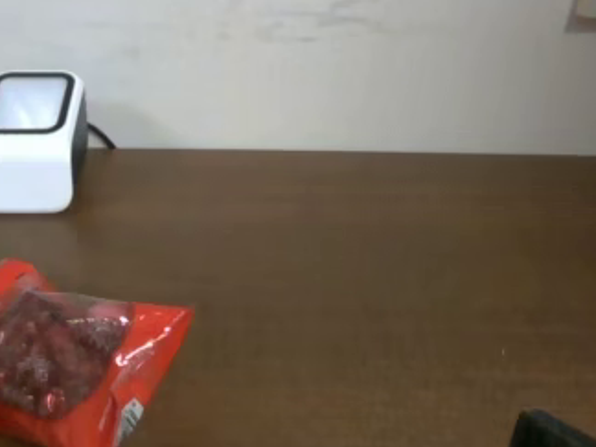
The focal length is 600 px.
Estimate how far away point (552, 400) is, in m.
0.326
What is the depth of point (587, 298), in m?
0.408
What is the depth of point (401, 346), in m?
0.363
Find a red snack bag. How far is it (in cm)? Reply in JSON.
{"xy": [46, 359], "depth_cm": 29.3}
